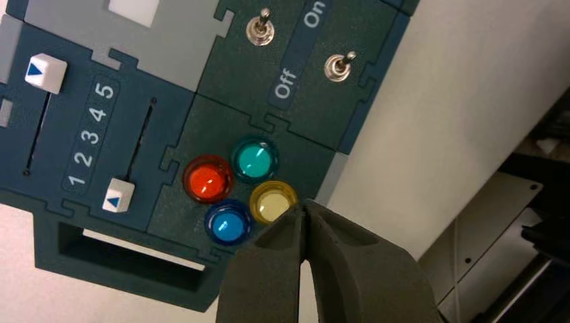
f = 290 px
The camera sees the spot at pixel (400, 261) at a depth of 77 mm.
The z-distance from the camera to the green button near (254, 161) is 184 mm.
The estimated depth of the spot at pixel (202, 104) from the camera is 183 mm.
The yellow button near (272, 202) lies at roughly 194 mm from the camera.
Looking at the spot at pixel (50, 133) and the spot at pixel (516, 105), the one further back is the spot at pixel (516, 105).
The photo places the spot at pixel (541, 231) at a depth of 332 mm.
